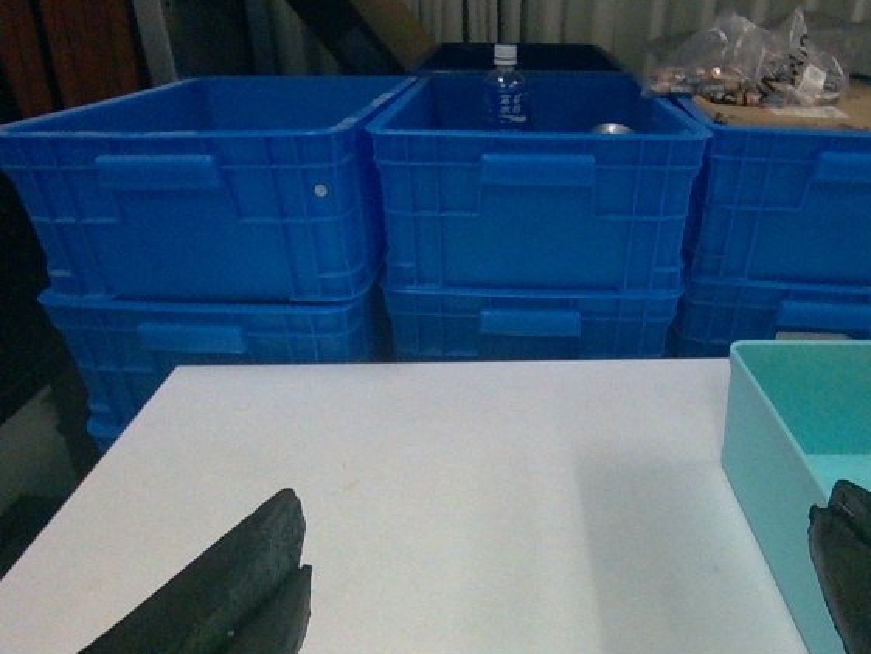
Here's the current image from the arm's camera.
Operator: Right or left: which way to slide the gripper toward the box located at (x=777, y=434)?
A: left B: right
Robot: B: right
Operator: How far ahead of the fingertips, along the approach axis, is the box located at (x=777, y=434)?
A: 10.9 centimeters B: 21.5 centimeters
Robot: B: 21.5 centimeters
